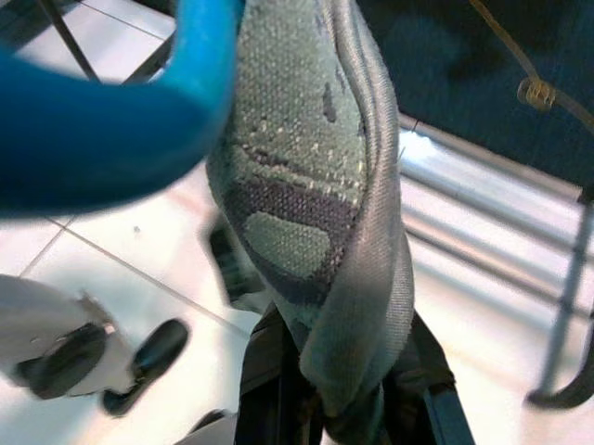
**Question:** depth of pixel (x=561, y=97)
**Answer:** 84.4 centimeters

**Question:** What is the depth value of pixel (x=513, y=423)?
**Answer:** 60.5 centimeters

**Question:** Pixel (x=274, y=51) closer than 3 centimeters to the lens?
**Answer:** no

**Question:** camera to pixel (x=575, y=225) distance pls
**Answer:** 73.5 centimeters

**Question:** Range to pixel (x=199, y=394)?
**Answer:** 63.5 centimeters

